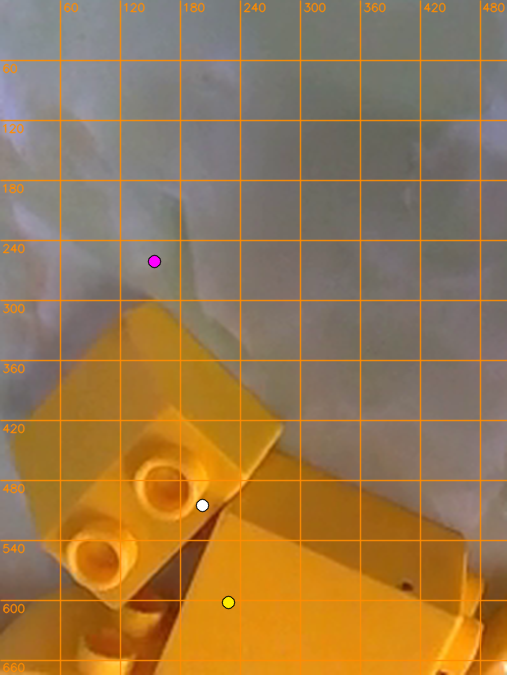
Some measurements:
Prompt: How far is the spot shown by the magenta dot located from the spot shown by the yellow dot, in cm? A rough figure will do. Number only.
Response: 6

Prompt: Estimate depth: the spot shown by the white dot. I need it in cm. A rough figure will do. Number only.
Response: 15

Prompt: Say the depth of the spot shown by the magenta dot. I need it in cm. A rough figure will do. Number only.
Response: 17

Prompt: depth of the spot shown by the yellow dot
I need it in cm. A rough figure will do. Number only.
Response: 15

